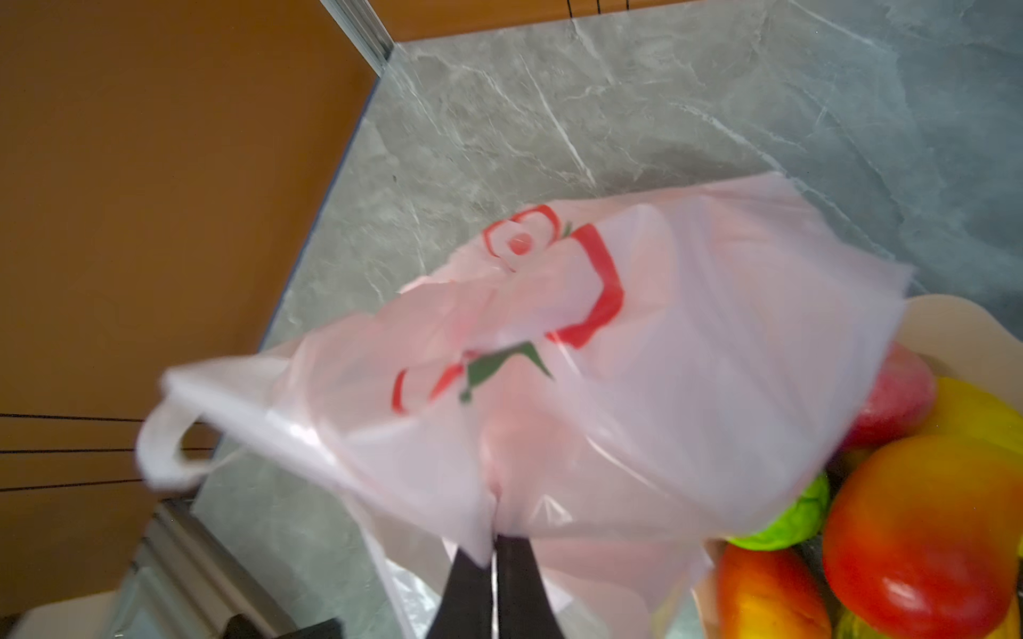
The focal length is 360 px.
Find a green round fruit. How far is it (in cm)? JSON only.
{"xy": [801, 522], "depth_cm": 16.3}
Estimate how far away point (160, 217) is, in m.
0.430
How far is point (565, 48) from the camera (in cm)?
44.0
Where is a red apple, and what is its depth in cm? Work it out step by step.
Location: (903, 391)
Edge pixels: (876, 446), (920, 357)
Span in pixels = √((920 − 876)² + (446 − 357)²) = 99 px
True span ≈ 4.5 cm
Depth = focal length × true span ÷ span in pixels = 360 × 4.5 ÷ 99 = 16.4 cm
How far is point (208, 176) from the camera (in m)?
0.461
